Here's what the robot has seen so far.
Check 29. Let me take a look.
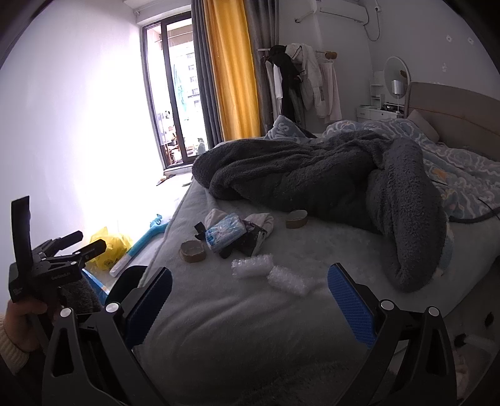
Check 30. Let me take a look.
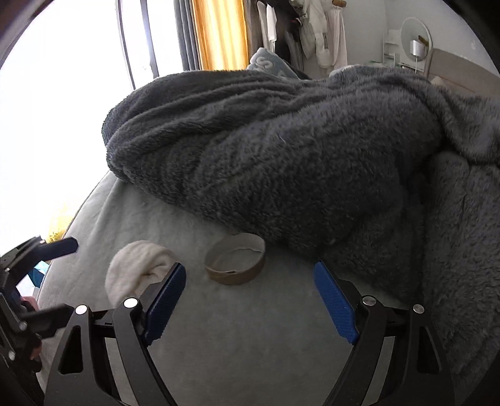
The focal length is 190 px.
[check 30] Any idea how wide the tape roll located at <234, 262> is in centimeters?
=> 5.3 cm
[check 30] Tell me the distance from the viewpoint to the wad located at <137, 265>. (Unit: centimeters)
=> Estimated at 13.5 cm.
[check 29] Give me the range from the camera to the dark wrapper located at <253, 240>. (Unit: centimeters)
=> Its depth is about 34.1 cm.
